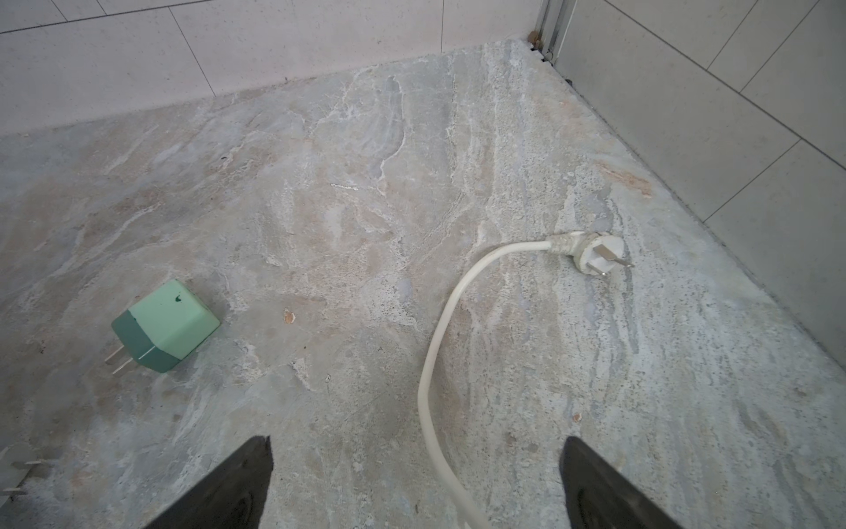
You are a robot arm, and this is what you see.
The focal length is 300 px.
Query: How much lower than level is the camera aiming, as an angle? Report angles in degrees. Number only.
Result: 56
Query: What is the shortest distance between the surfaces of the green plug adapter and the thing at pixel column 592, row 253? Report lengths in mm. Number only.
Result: 245
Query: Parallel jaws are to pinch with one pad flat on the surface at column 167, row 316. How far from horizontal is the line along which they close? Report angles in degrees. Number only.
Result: 86
